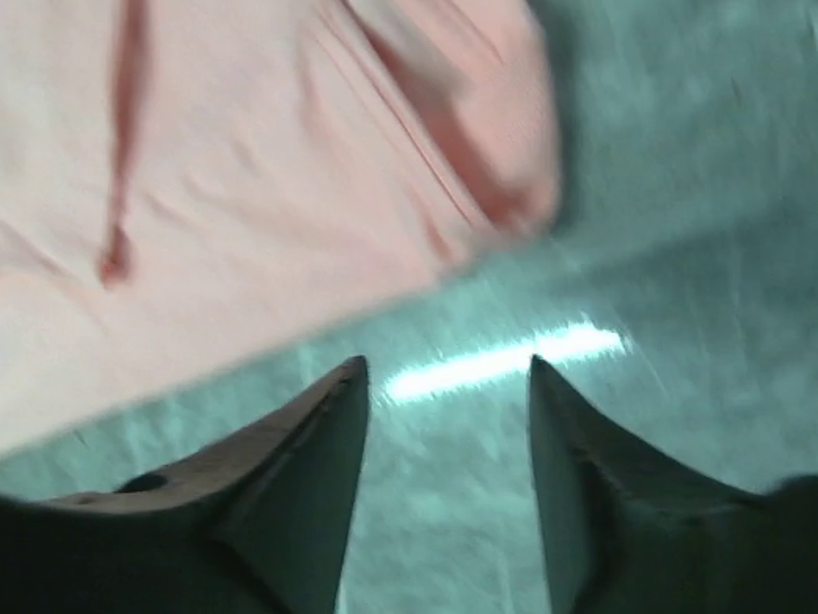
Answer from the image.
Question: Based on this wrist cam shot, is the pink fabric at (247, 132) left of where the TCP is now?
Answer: yes

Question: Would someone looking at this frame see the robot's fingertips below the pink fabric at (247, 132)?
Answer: yes

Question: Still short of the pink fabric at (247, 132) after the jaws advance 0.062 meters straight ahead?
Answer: yes

